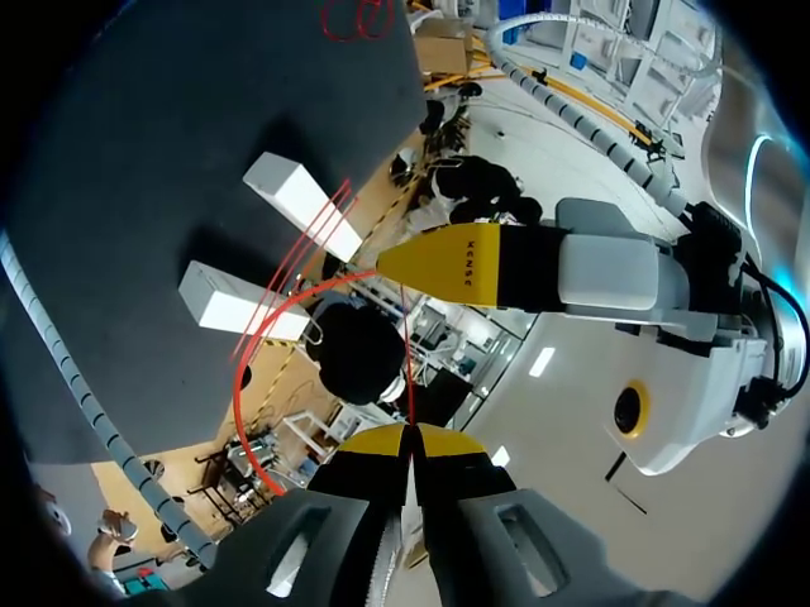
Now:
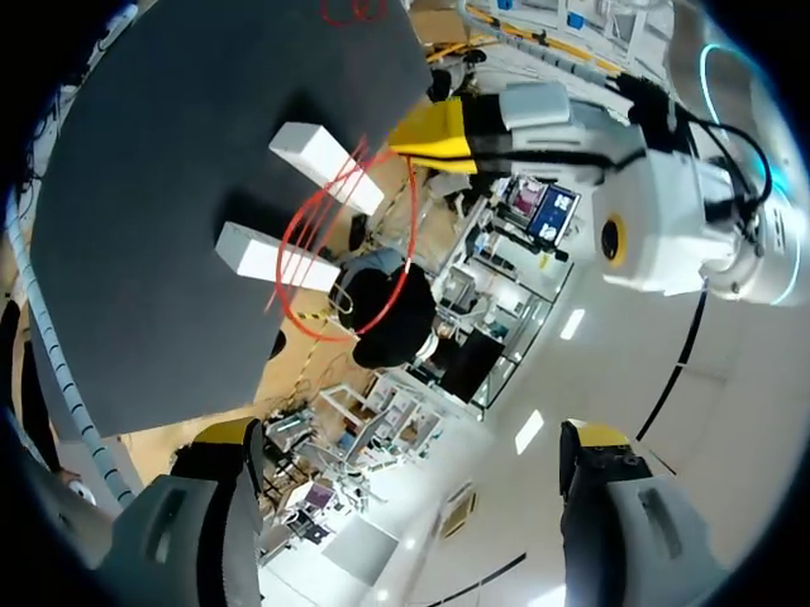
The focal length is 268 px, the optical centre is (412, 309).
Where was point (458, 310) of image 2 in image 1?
[427, 345]
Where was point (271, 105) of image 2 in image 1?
[252, 129]
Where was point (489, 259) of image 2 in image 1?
hidden
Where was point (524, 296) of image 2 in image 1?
[494, 332]
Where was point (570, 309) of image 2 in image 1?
[539, 347]
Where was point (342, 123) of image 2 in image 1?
[325, 155]
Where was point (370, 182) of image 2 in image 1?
[348, 228]
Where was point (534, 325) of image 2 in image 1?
[502, 361]
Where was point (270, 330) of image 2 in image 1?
[234, 371]
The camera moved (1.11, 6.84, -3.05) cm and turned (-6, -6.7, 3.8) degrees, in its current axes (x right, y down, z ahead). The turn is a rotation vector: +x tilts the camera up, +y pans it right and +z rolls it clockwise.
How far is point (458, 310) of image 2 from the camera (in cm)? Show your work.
Match in image 1: (427, 345)
Lens distortion: small
Corrected for the turn = (427, 345) rotated by (6, 6.7, -3.8) degrees = (460, 315)
Shift in y = 315 - 310 = 5 px, too small to triangulate
Estimated depth ≈ 344.7 cm
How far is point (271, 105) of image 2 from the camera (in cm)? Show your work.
Match in image 1: (252, 129)
Lens distortion: too large to triangulate
Estimated depth ≈ 31.6 cm
